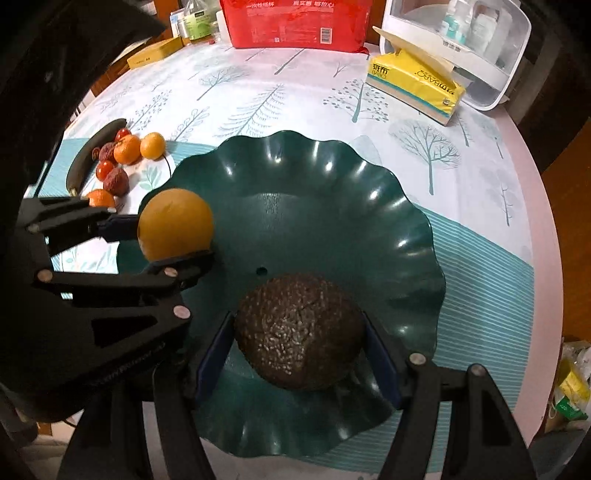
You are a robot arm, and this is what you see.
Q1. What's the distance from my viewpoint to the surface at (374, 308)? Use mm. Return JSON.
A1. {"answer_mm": 140}

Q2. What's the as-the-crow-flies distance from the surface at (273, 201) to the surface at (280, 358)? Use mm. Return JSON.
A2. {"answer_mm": 124}

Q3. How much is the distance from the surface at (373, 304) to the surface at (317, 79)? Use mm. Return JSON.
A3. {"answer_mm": 312}

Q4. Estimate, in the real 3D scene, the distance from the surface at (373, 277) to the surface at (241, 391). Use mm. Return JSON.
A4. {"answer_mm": 117}

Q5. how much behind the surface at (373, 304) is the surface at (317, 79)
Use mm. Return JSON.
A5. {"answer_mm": 116}

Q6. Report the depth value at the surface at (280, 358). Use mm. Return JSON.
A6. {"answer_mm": 85}

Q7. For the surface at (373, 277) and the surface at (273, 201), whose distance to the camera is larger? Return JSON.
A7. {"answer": "surface at (273, 201)"}

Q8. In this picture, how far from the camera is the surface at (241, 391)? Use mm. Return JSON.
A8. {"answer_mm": 123}

